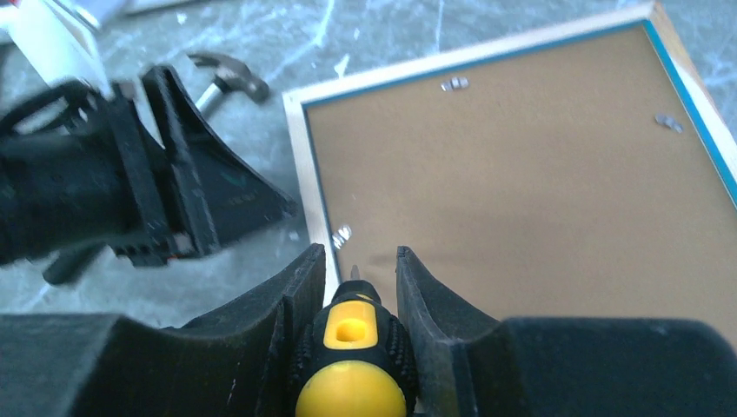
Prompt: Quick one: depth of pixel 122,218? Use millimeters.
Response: Roughly 186 mm.

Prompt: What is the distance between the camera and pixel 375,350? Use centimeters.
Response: Roughly 8.6 cm.

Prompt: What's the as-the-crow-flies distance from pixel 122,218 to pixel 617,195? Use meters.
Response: Roughly 0.332 m.

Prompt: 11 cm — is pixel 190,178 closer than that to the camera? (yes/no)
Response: No.

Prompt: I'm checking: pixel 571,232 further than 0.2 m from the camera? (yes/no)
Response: Yes.

